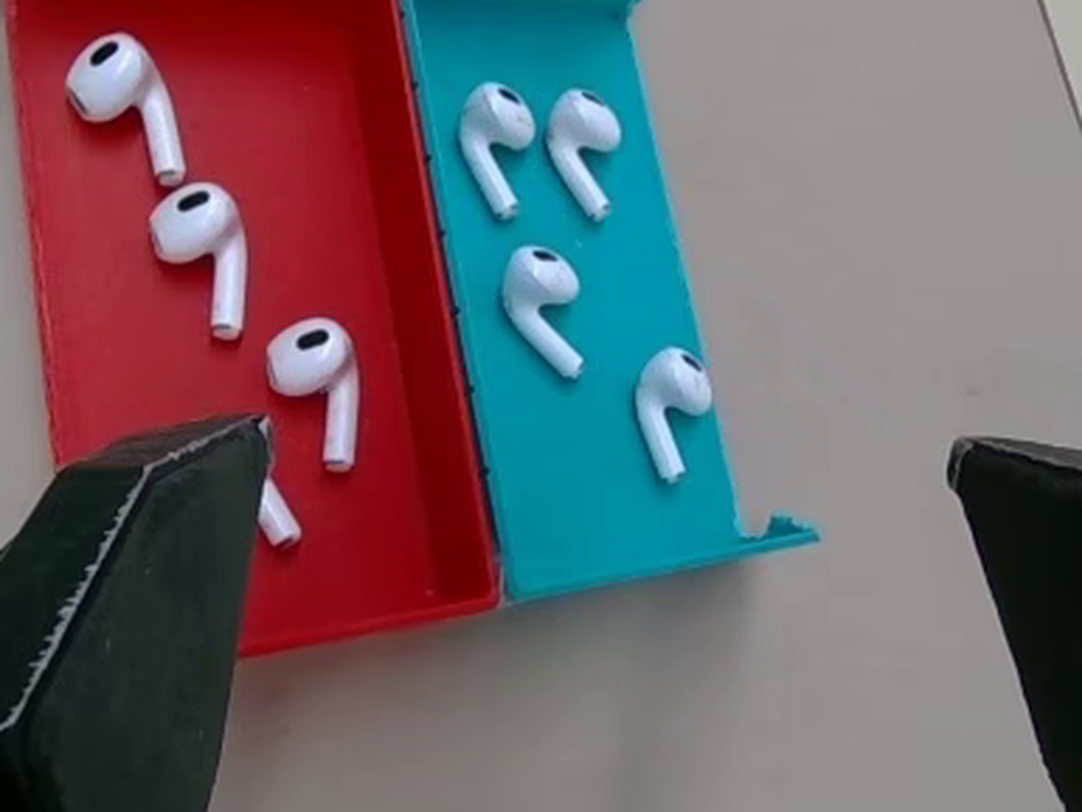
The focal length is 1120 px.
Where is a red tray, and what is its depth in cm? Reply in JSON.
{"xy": [262, 1], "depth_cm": 24.6}
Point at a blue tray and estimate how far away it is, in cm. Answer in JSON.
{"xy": [518, 4], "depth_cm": 27.3}
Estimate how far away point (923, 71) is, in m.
0.32
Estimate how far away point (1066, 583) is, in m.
0.09
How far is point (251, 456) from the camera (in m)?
0.10
